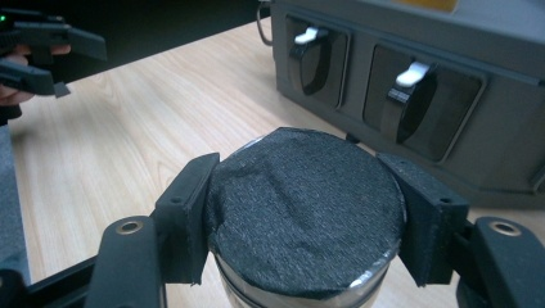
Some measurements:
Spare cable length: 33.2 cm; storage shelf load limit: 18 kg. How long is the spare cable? The spare cable is 33.2 cm long.
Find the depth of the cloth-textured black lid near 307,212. 73 mm
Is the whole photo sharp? No, it is a little soft and grainy, especially toward the background.
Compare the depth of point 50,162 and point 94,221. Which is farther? Point 50,162
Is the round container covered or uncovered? It is covered by a dark, textured top.
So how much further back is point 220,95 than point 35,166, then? 96 mm
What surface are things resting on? A light wood-grain tabletop
